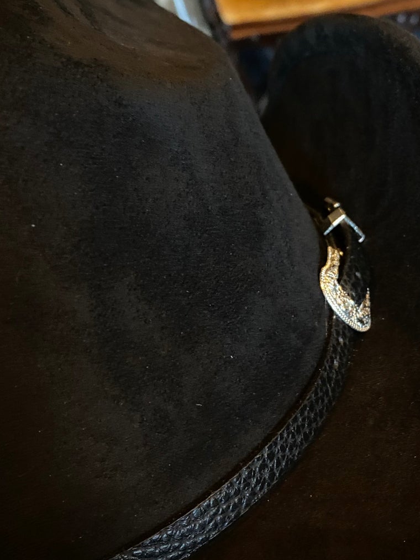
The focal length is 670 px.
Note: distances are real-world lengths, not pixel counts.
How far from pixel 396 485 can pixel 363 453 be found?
0.04 metres

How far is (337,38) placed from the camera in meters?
0.65

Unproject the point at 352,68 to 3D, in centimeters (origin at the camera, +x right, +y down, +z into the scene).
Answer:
(14, -21, 64)

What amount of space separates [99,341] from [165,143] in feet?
0.44

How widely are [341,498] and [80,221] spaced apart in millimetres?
261

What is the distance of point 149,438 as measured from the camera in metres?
0.44

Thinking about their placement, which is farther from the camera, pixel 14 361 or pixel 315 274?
pixel 315 274

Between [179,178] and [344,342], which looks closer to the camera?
[179,178]

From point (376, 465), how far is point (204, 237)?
206 mm

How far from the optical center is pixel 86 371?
0.41m

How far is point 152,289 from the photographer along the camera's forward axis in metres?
0.43

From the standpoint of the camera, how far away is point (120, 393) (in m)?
0.43

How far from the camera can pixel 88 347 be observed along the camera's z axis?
1.35ft

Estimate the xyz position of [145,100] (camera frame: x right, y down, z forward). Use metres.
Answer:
(-0.04, -0.12, 0.43)

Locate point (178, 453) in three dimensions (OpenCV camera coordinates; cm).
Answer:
(-2, 12, 45)

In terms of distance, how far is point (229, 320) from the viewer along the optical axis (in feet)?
1.53

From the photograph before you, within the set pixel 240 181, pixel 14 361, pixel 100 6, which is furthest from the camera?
pixel 100 6

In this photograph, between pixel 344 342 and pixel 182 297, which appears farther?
pixel 344 342

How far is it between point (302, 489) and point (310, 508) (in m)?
0.02

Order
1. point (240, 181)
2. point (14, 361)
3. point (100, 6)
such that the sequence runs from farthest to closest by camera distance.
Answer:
1. point (100, 6)
2. point (240, 181)
3. point (14, 361)

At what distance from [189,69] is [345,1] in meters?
1.82

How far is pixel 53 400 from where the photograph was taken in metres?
0.41

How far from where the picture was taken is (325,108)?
2.31ft
